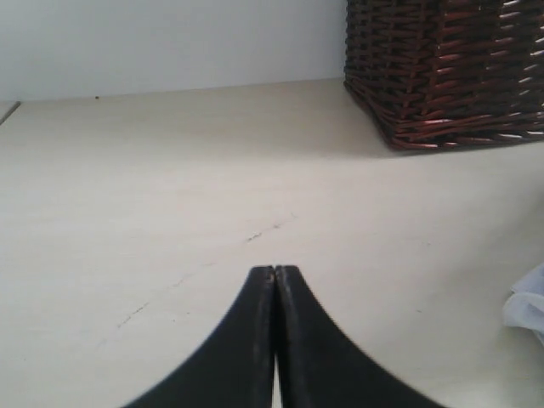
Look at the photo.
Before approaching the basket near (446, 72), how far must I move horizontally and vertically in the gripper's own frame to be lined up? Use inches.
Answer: Move the gripper 6.8 in right and 1.2 in up.
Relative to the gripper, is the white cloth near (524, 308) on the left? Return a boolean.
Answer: false
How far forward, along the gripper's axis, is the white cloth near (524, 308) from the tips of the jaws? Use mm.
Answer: About 148 mm, forward only.
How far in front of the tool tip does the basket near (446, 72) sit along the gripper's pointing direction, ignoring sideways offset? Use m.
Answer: Around 0.330 m to go.
